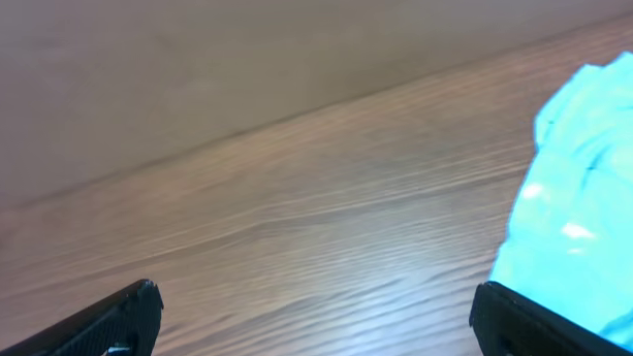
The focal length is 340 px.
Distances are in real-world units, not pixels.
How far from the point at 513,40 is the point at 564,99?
105 mm

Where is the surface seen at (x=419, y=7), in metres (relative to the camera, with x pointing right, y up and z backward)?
(0.114, 0.188, -0.366)

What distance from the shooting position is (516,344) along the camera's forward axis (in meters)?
0.076

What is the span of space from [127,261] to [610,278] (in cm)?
54.8

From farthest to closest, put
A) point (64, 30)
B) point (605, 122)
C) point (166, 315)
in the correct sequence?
point (166, 315) > point (605, 122) > point (64, 30)

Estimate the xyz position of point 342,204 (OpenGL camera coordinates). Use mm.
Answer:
(31, -33, -409)

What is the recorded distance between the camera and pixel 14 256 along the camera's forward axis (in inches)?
20.86

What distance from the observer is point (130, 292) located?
0.269 feet

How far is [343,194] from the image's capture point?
41.4cm

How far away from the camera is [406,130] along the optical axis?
43.0 cm

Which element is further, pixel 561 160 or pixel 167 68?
pixel 167 68

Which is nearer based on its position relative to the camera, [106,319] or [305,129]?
[106,319]

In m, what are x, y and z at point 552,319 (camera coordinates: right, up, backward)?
(0.049, -0.029, -0.069)

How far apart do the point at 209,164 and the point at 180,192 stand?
5.8 cm

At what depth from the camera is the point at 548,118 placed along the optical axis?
375mm

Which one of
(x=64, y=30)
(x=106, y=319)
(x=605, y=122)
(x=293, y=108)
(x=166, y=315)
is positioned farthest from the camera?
(x=293, y=108)

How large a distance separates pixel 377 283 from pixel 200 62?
31.5 centimetres

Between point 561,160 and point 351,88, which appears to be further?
point 351,88

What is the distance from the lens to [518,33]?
0.419 meters

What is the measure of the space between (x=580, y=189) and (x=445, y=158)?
13.2 centimetres

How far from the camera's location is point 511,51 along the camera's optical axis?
437 millimetres

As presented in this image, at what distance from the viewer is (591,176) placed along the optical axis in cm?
32.7

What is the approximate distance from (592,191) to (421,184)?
0.160m
